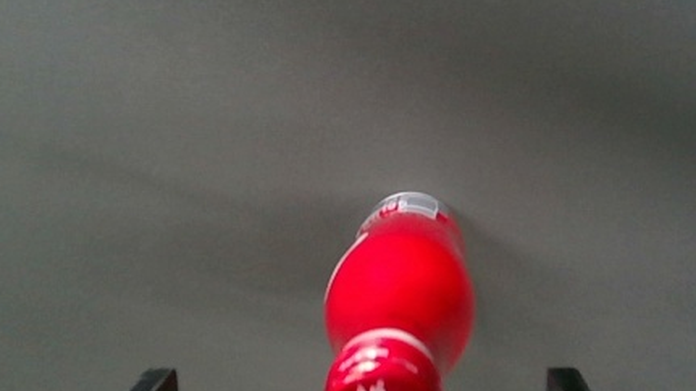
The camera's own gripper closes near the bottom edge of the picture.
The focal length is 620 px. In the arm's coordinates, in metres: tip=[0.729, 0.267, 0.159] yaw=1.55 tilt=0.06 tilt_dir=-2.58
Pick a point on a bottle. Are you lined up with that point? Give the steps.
Bottle: pixel (399, 293)
Where the gripper would land: (355, 379)
Gap right in the picture ≈ 0.010 m
Gap up in the picture ≈ 0.012 m
Picture right, in the arm's axes = (cos(yaw), sin(yaw)) = (cos(1.55), sin(1.55)) = (0.021, 1.000)
Picture up, in the arm's axes = (-sin(yaw), cos(yaw)) = (-1.000, 0.021)
Move = gap right × picture right + gap up × picture up = 0.010 × (0.021, 1.000) + 0.012 × (-1.000, 0.021) = (-0.012, 0.010) m
Goal = tip + move = (0.729, 0.267) + (-0.012, 0.010) = (0.717, 0.277) m
Distance to move = √((-0.012)² + 0.010²) = 0.016 m
Lined up (within 0.02 m)? 0.016 < 0.02, so yes
